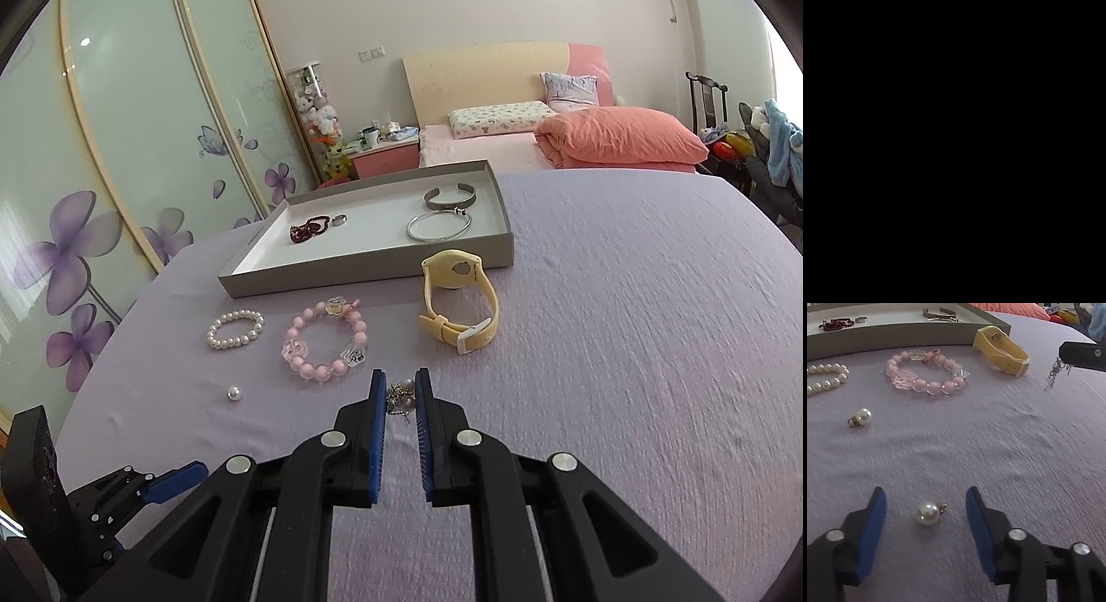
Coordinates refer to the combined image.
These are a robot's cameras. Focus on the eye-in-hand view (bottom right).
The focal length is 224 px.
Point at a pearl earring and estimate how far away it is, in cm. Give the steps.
Position in the image: (929, 513)
Edge pixels: (920, 504), (939, 518)
Size in pixels = √((939 - 920)² + (518 - 504)²) = 24 px
Physical size ≈ 1.3 cm
Depth = focal length × physical size / size in pixels = 224 × 1.3 / 24 = 12.1 cm
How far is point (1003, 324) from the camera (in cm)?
30.7
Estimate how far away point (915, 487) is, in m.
0.135
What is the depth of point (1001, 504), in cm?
13.1
